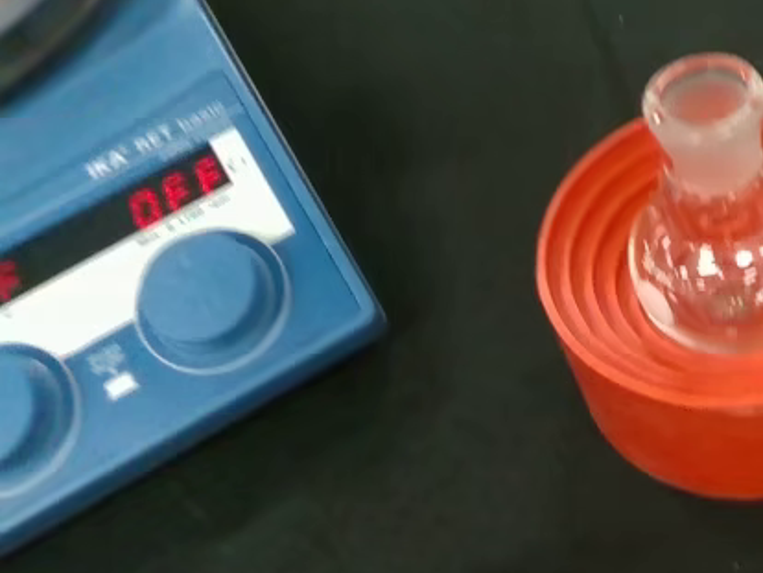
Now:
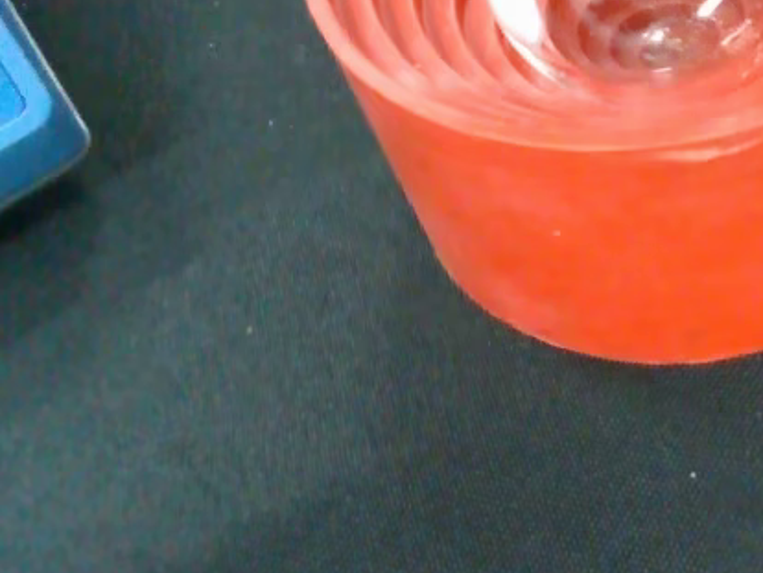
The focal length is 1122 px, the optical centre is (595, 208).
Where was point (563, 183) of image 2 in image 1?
[672, 415]
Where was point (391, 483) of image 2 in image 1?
[566, 553]
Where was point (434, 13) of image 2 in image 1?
[603, 285]
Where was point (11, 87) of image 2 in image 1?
[352, 296]
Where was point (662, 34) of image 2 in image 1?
[732, 315]
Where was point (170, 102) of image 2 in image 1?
[428, 287]
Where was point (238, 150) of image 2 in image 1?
[471, 326]
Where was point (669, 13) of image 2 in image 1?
[737, 305]
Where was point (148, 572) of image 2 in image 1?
out of view
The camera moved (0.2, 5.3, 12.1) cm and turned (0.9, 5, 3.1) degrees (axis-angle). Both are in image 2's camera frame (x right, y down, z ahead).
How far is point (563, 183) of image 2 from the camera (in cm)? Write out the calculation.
Match in image 1: (672, 415)
Lens distortion: small
Without the rotation = (672, 415) rotated by (-0.9, -5, -3.1) degrees = (586, 431)
Parallax in y = 431 - 183 = 248 px
Pixels from centre = 431 - 208 = 223 px
Depth = (focal length · move down - pixels from centre · move ahead) / parallax = (1122 · 5.3 - 223 · 12.1) / 248 = (5946.6 - 2698.3) / 248 = 3248.3 / 248 = 13.1 cm
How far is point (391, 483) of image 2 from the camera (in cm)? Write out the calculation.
Match in image 1: (566, 553)
Lens distortion: small
Without the rotation = (566, 553) rotated by (-0.9, -5, -3.1) degrees = (487, 578)
Parallax in x = 487 - 391 = 96 px
Pixels from centre = 487 - 595 = -108 px
Depth = (focal length · move right - pixels from centre · move ahead) / parallax = (1122 · 0.2 - (-108) · 12.1) / 96 = (224.4 - (-1306.8)) / 96 = 1531.2 / 96 = 16.0 cm
